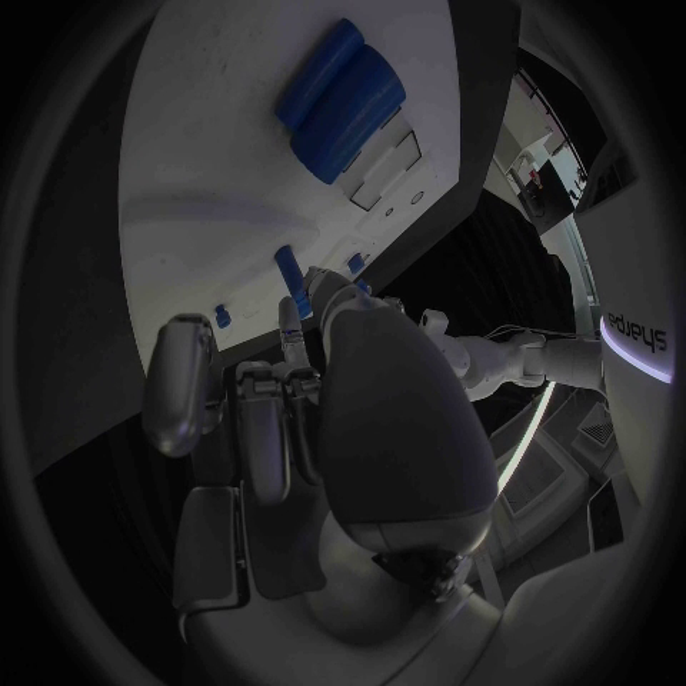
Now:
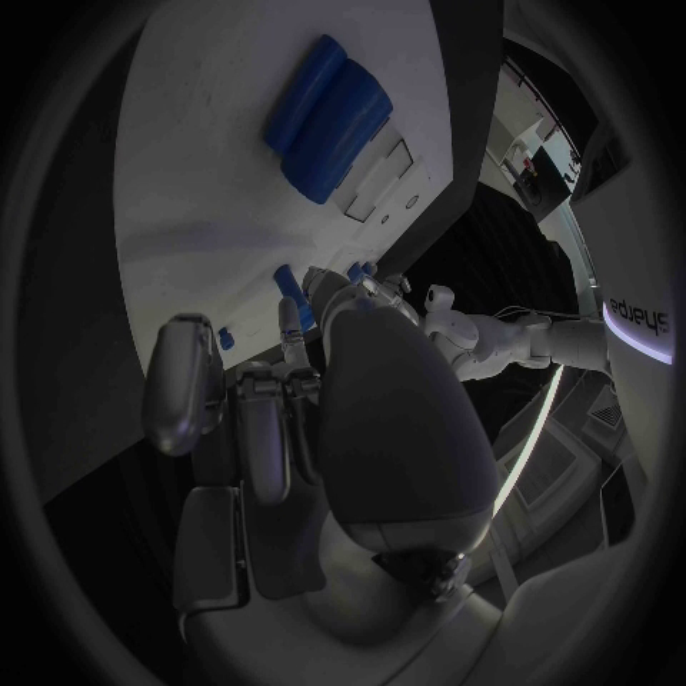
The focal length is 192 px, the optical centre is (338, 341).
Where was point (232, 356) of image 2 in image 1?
[228, 336]
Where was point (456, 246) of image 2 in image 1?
[457, 250]
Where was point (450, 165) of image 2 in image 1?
[457, 165]
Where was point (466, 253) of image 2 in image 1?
[467, 258]
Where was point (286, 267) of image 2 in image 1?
[288, 249]
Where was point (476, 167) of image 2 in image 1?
[483, 171]
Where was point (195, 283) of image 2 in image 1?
[195, 254]
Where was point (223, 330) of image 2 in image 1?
[220, 307]
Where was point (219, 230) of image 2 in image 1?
[223, 203]
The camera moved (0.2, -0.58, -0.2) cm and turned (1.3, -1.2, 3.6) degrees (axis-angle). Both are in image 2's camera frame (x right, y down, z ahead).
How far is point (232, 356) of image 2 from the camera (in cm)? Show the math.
Match in image 1: (228, 336)
Lens distortion: too large to triangulate
Depth by eye ≈ 25.6 cm
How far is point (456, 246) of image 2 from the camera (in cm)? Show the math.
Match in image 1: (457, 250)
Lens distortion: too large to triangulate
Depth by eye ≈ 109.8 cm
